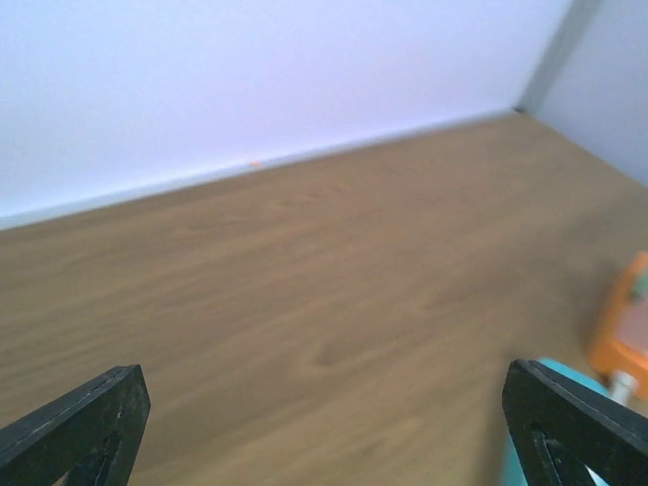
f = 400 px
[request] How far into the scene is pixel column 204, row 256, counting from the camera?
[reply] It's about 34.5 cm away.
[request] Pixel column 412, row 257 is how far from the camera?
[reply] 38.6 cm or so.
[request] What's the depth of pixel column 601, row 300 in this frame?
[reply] Approximately 38.7 cm.
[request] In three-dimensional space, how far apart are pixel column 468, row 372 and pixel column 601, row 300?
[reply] Estimated: 18.5 cm.
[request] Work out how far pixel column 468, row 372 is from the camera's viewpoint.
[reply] Around 30.8 cm.
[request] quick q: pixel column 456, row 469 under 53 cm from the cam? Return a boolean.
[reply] True
